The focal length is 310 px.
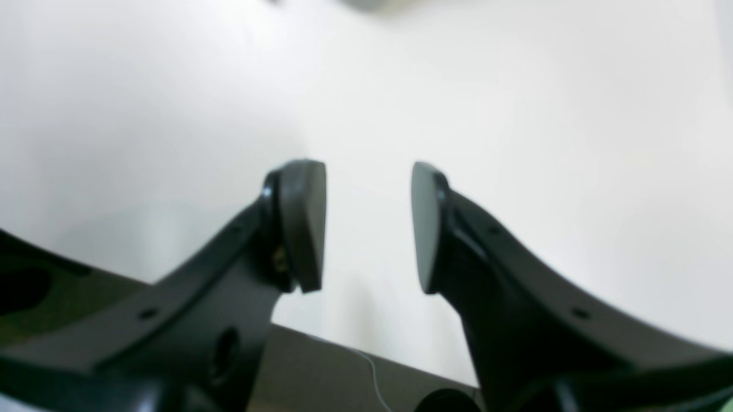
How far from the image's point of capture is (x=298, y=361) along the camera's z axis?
888 mm

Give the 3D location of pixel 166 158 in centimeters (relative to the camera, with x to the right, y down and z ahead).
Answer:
(-10.3, -2.5, 16.0)

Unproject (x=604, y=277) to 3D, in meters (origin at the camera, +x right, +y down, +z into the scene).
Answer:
(0.142, 0.042, 0.187)

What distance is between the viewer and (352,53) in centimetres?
17.0

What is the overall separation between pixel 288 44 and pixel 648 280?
252 millimetres

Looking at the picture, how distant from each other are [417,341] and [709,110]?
23.4 centimetres

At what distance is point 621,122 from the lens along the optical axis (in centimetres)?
18.7

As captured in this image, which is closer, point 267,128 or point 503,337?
point 503,337

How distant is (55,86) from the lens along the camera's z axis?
153mm

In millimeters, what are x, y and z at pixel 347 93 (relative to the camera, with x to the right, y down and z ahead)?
(-11, -61, 170)

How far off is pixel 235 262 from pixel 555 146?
0.18 meters

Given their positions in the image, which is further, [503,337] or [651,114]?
[651,114]

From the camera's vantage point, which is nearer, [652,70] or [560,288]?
[560,288]

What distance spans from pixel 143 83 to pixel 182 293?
0.15 m

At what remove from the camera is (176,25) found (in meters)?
0.16

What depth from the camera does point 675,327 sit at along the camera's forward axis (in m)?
0.19

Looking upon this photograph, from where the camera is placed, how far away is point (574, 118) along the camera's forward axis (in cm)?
18.4

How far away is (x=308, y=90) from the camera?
0.17 m

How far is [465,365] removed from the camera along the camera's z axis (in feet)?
0.59

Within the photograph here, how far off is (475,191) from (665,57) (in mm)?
149

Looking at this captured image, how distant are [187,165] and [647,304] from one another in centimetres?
27.8
